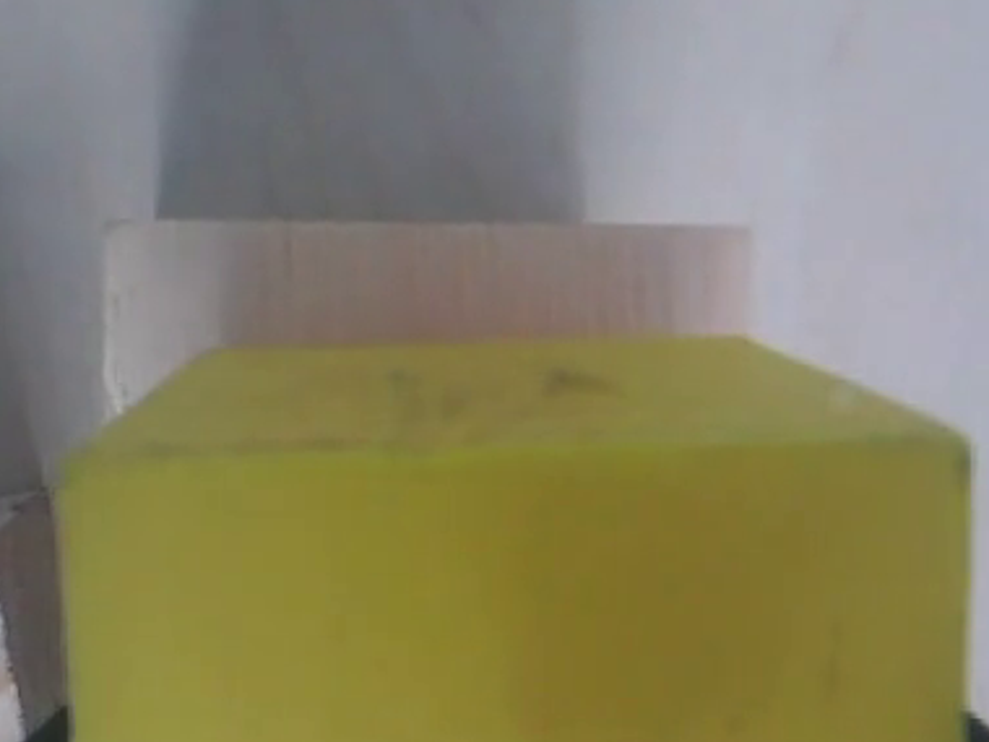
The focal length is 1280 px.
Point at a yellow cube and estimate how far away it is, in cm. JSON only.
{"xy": [519, 680], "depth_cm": 7.8}
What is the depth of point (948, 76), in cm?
24.6
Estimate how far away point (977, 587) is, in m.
0.26
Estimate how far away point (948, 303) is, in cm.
25.1
